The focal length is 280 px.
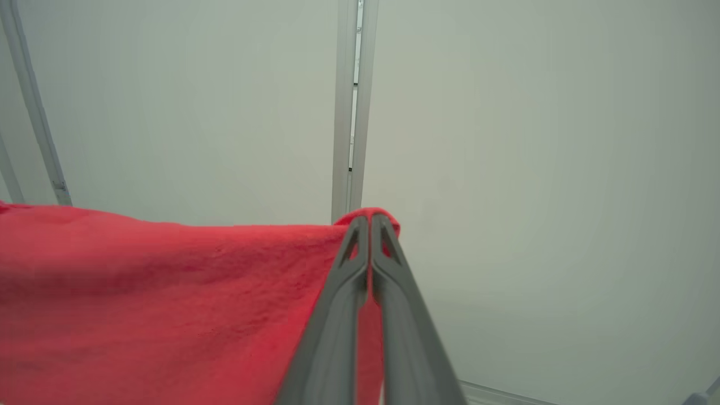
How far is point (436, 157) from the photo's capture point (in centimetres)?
46.7

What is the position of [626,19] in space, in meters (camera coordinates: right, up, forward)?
(0.353, 0.242, 0.345)

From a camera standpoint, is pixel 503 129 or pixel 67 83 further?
pixel 67 83

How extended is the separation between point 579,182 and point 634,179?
7.3 cm

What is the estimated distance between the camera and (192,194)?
2.052 feet

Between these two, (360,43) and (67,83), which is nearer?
(360,43)

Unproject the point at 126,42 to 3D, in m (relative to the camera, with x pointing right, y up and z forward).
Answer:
(-0.477, 0.326, 0.540)

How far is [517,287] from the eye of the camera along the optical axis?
1.653 ft

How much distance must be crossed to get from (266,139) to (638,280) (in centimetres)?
69.3

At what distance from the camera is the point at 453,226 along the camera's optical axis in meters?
0.501

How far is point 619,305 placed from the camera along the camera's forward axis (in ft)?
1.522

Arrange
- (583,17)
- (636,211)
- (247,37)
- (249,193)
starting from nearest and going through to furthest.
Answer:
1. (583,17)
2. (636,211)
3. (247,37)
4. (249,193)

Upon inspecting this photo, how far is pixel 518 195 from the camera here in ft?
1.475

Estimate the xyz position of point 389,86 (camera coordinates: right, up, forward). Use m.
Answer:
(0.048, 0.189, 0.452)

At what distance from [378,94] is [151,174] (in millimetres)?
557

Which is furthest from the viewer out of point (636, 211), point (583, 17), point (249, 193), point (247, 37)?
point (249, 193)

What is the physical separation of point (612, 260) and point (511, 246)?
0.507 feet

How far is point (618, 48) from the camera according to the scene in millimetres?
354

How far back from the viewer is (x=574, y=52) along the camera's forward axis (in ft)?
1.212

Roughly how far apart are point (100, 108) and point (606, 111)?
97.3 centimetres

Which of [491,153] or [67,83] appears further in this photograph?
[67,83]

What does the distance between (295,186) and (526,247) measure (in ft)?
1.429

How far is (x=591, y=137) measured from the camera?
39.5 centimetres
